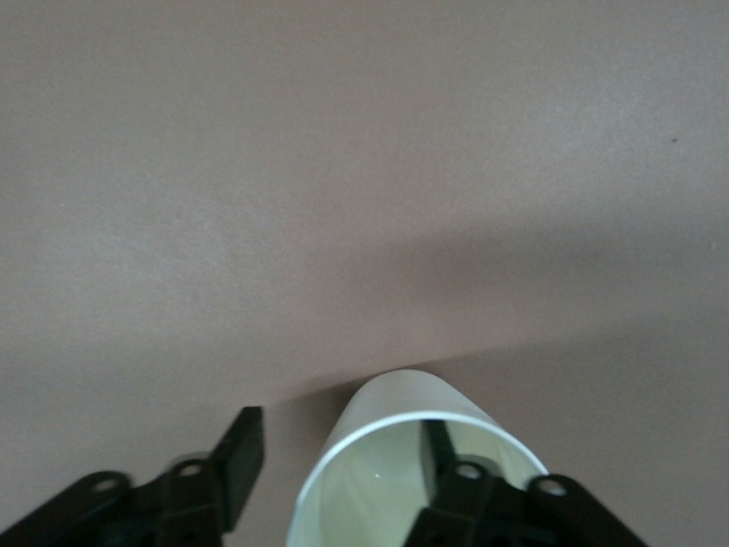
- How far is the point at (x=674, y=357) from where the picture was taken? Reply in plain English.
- Maybe 19.6 cm.
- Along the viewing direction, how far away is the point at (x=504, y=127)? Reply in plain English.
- 19.1 cm, roughly.
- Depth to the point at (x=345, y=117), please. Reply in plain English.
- The depth is 19.1 cm.
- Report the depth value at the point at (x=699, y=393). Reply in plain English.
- Approximately 19.6 cm.
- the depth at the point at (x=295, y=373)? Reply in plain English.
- The camera is 19.9 cm from the point at (x=295, y=373).
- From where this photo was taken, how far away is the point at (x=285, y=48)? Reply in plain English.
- The depth is 19.0 cm.
